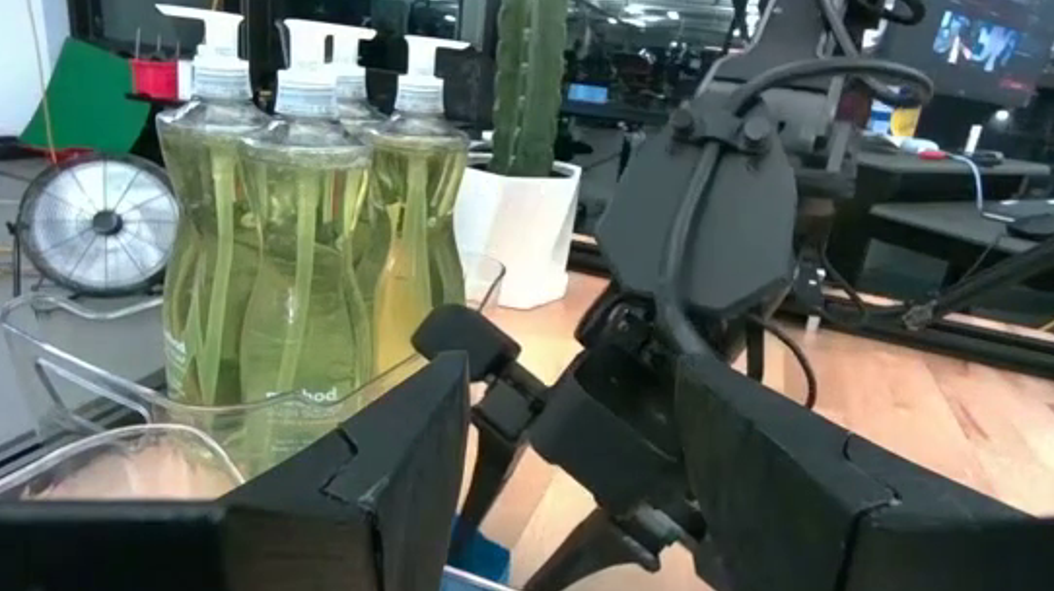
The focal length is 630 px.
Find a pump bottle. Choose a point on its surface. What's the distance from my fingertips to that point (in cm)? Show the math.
Where the fingertips would meet: at (577, 384), depth ≈ 11.0 cm
Pump bottle: at (212, 265), depth ≈ 33.2 cm
Ahead = object depth − fingertip depth = 33.2 − 11.0 = 22.2 cm
Right of the fingertips ≈ -17.2 cm
Down from the fingertips ≈ -2.4 cm
Total distance = √(ahead² + right² + down²) = √(22.2² + (-17.2)² + (-2.4)²) = 28.2 cm
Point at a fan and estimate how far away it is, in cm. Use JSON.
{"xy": [100, 212], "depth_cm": 243.4}
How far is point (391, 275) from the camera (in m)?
0.382
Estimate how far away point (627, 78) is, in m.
3.764
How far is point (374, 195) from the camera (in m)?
0.352
